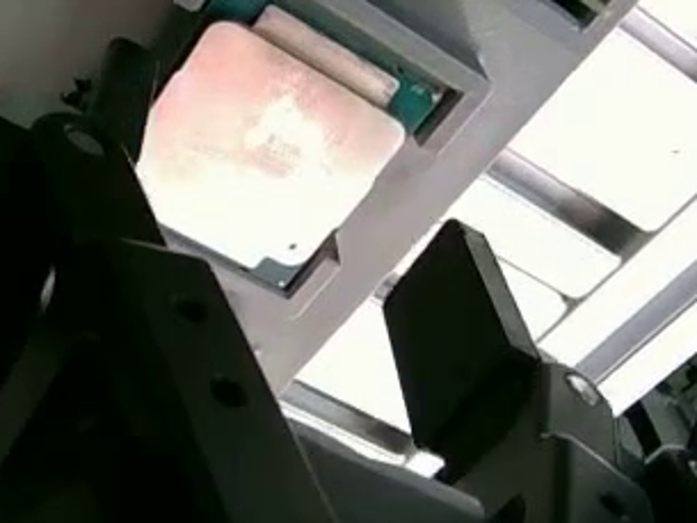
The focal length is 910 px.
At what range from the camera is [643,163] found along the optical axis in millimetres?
204

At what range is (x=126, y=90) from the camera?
0.427 ft

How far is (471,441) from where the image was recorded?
124 millimetres

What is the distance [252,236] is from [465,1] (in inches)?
2.33

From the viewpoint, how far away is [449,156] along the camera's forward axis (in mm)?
188

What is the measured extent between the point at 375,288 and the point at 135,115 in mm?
93

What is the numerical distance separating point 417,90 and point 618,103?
51 millimetres

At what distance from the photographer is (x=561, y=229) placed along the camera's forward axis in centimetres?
21.2

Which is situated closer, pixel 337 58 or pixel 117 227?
pixel 117 227

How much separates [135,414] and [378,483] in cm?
2.5

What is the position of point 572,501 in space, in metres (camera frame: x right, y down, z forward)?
(0.021, 0.023, 0.092)

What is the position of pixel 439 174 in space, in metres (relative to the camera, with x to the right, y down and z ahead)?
(0.018, -0.018, 0.190)

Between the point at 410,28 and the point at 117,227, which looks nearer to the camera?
the point at 117,227

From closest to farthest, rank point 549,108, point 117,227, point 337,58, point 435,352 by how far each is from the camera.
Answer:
point 117,227, point 435,352, point 337,58, point 549,108

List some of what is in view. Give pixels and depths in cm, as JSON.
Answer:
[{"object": "cpu", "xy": [261, 145], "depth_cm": 16.5}]

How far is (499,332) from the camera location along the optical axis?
0.420 ft

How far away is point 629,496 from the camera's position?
0.100m

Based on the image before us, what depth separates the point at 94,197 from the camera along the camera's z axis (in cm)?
9.9
